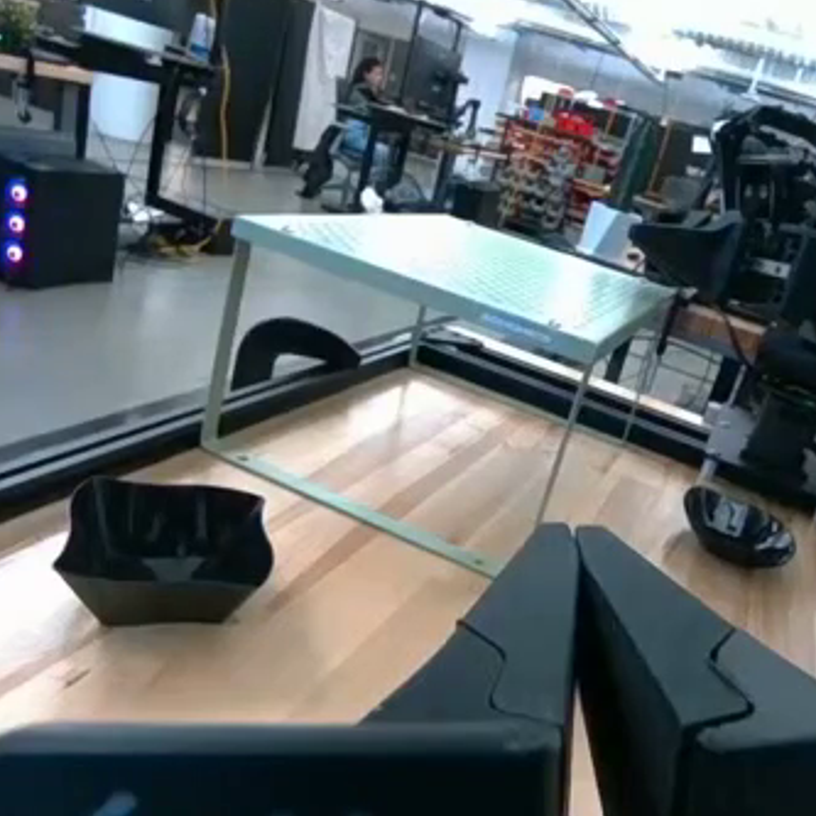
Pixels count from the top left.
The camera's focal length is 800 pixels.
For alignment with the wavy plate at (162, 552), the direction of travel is left.
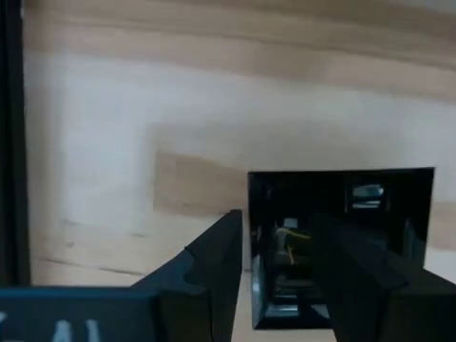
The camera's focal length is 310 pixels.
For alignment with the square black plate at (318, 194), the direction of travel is right.
